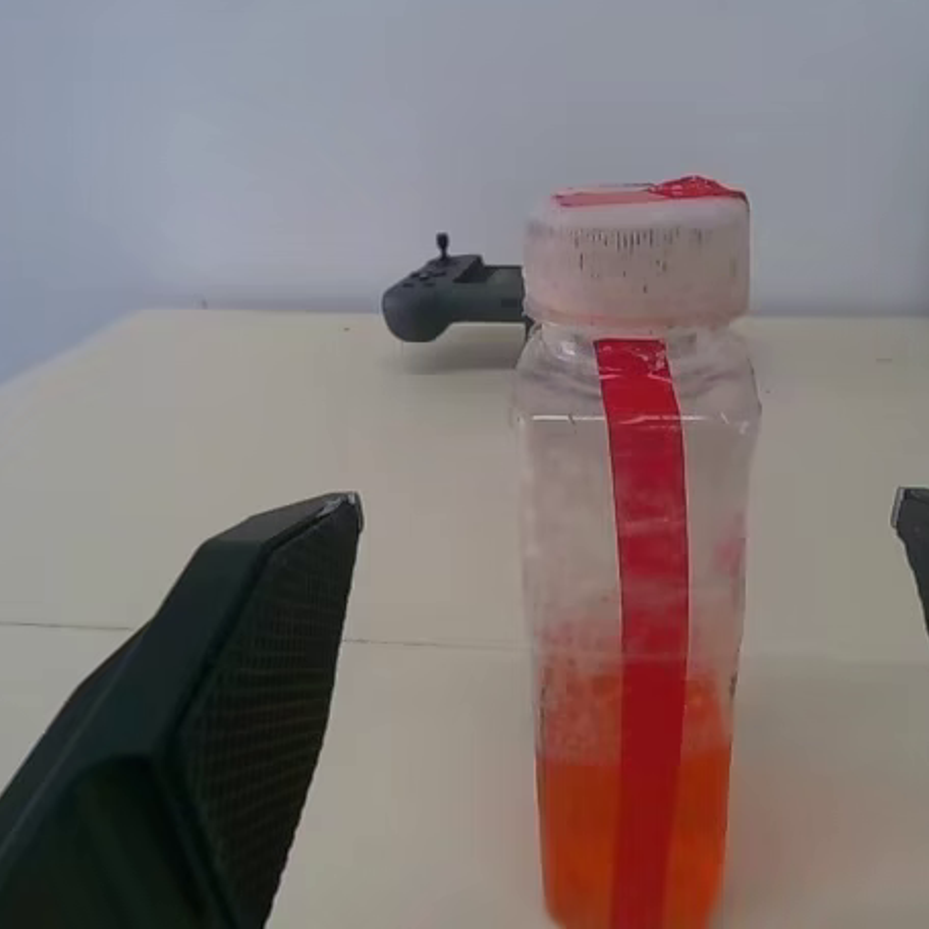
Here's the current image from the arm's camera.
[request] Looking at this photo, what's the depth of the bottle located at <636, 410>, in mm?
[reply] Around 126 millimetres.
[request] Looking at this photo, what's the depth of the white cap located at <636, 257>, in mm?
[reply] Around 124 millimetres.
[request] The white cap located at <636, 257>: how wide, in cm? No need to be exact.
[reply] Around 2 centimetres.
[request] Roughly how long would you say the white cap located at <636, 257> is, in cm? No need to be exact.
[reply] Around 4 centimetres.
